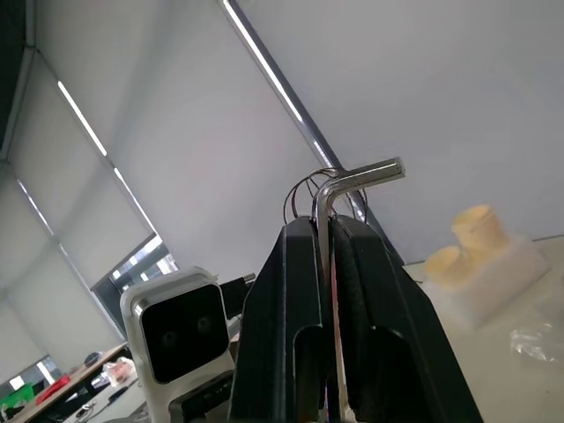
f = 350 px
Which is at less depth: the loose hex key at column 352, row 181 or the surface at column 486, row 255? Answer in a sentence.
In the comparison between the loose hex key at column 352, row 181 and the surface at column 486, row 255, the closer to the camera is the loose hex key at column 352, row 181.
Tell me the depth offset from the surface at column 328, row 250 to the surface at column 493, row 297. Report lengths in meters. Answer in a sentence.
The camera's distance to the surface at column 493, row 297 is greater than its distance to the surface at column 328, row 250 by 0.383 m.
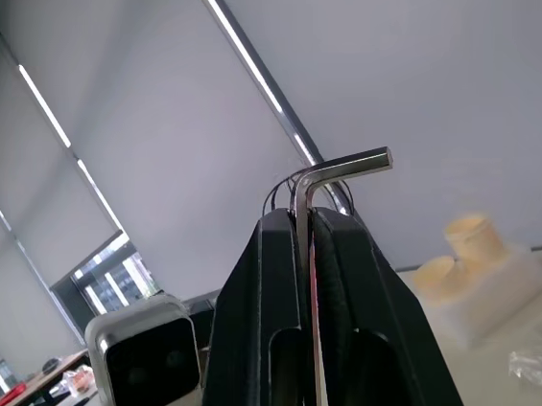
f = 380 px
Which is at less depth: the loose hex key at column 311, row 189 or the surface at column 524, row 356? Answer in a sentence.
In the comparison between the loose hex key at column 311, row 189 and the surface at column 524, row 356, the closer to the camera is the loose hex key at column 311, row 189.
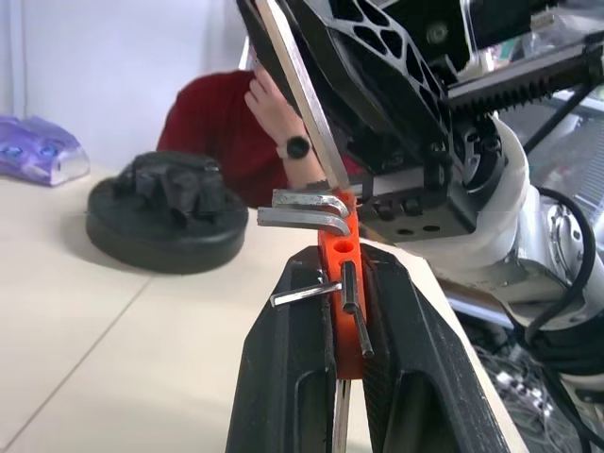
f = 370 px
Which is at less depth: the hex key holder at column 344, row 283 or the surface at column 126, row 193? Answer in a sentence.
In the comparison between the hex key holder at column 344, row 283 and the surface at column 126, row 193, the closer to the camera is the hex key holder at column 344, row 283.
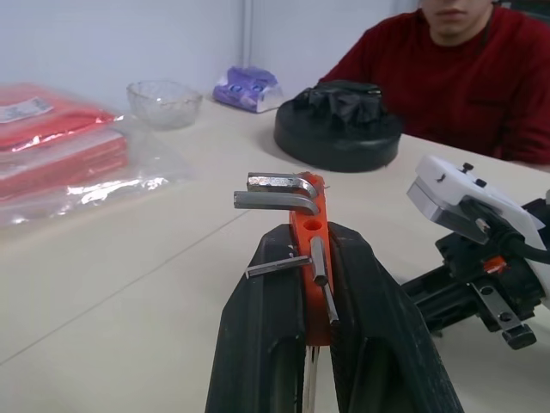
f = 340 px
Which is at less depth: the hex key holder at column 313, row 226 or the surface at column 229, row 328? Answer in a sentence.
In the comparison between the hex key holder at column 313, row 226 and the surface at column 229, row 328, the closer to the camera is the surface at column 229, row 328.
